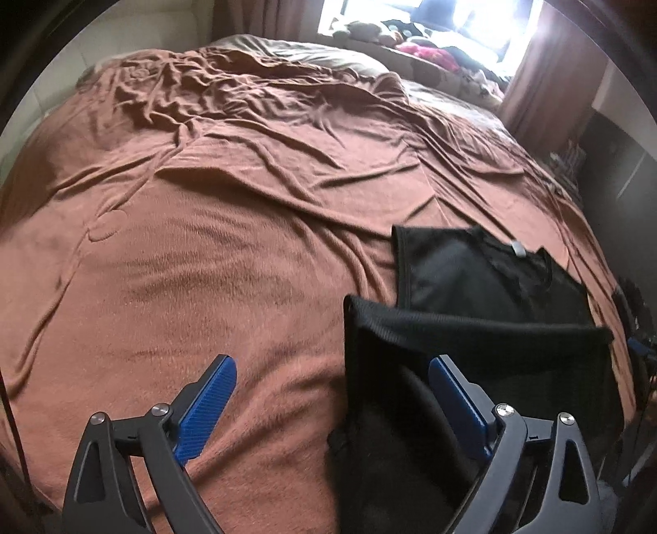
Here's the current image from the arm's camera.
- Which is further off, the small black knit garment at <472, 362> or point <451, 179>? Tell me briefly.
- Looks like point <451, 179>.
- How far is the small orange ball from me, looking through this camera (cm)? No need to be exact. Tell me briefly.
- I don't see the small orange ball anywhere in the frame.
